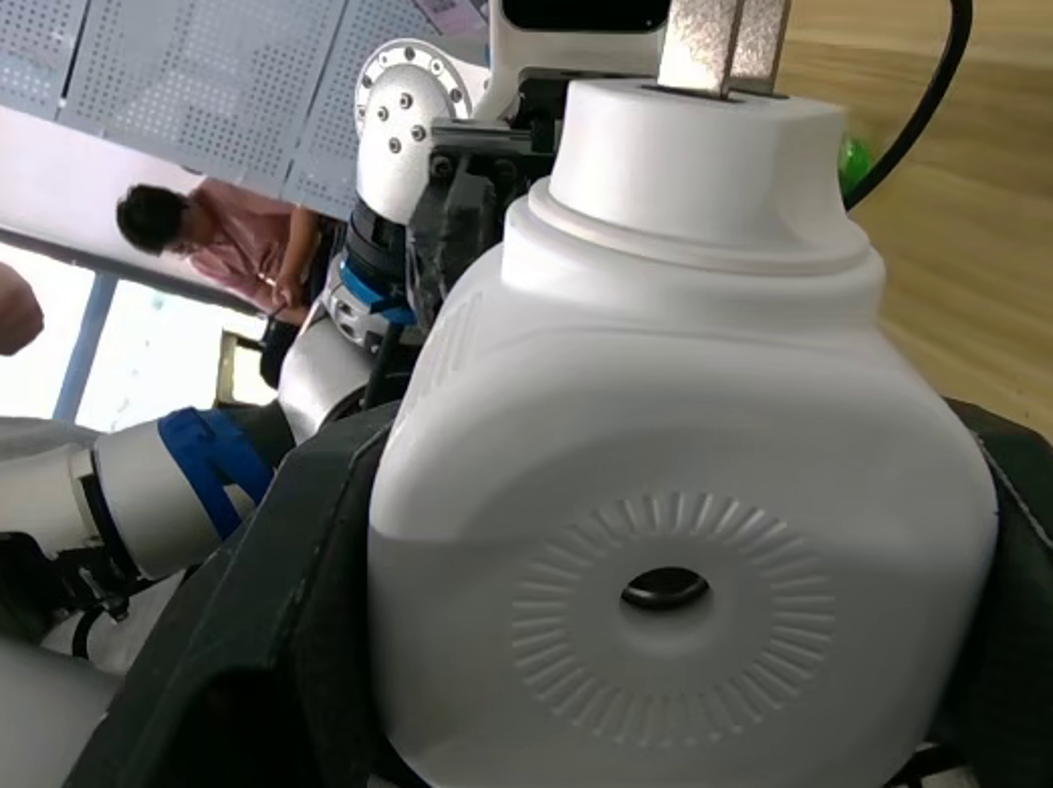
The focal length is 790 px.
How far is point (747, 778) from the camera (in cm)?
7.9
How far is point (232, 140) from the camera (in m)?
1.315
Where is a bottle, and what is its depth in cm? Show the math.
Location: (682, 518)
Opposite edges: (386, 451), (979, 451)
Apparent span = 979 - 386 = 593 px
Physical span ≈ 5.2 cm
Depth = focal length · physical span / apparent span = 790 · 5.2 / 593 = 6.9 cm
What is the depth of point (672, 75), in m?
0.073
